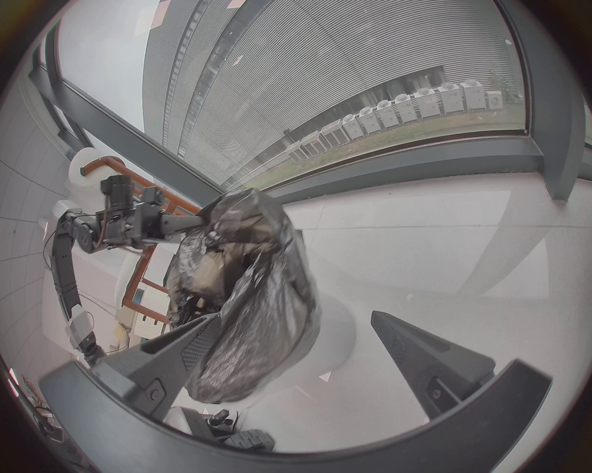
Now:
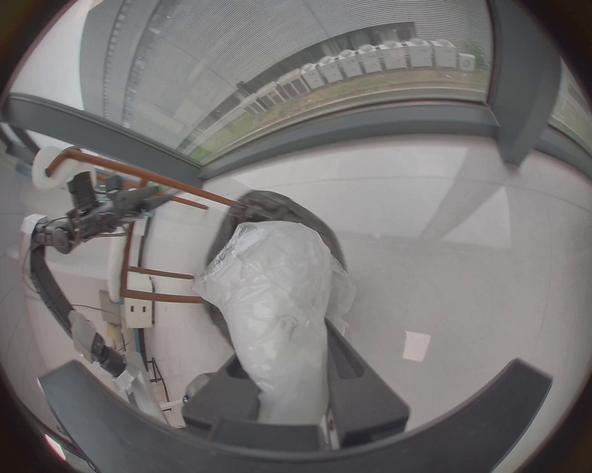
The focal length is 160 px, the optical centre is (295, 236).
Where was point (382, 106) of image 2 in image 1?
[417, 145]
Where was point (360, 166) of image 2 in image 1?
[393, 213]
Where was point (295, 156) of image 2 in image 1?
[324, 200]
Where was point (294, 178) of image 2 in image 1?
[321, 223]
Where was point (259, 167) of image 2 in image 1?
[287, 208]
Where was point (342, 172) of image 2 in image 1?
[372, 219]
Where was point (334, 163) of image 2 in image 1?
[364, 209]
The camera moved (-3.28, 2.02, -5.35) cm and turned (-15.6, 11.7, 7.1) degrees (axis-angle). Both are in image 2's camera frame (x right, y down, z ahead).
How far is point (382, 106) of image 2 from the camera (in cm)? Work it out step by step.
Same point in image 1: (417, 145)
Lens distortion: too large to triangulate
Depth by eye ≈ 34.8 cm
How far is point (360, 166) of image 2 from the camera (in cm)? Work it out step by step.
Same point in image 1: (393, 213)
Lens distortion: too large to triangulate
Depth by eye ≈ 41.6 cm
